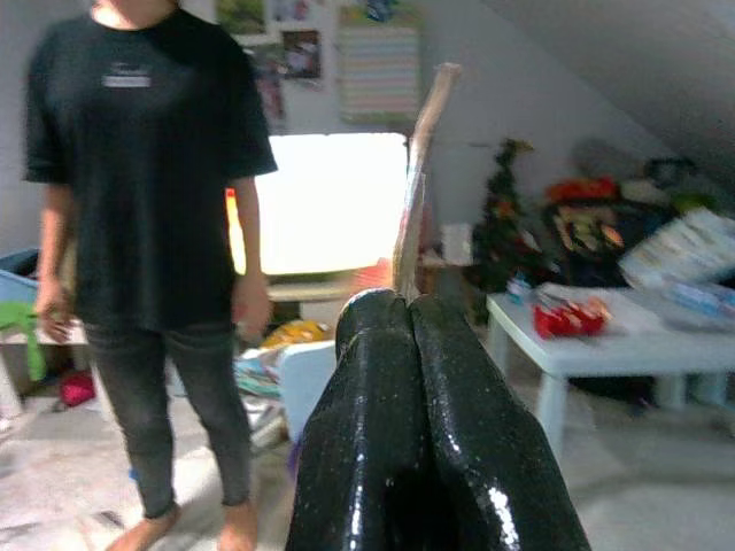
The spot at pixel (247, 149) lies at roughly 0.947 meters from the camera.
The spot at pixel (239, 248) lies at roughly 1.011 meters from the camera.
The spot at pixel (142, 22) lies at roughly 0.862 meters from the camera.
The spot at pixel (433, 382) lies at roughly 0.067 meters from the camera.
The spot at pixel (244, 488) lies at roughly 1.180 meters from the camera.
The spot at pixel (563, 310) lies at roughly 1.200 meters from the camera.
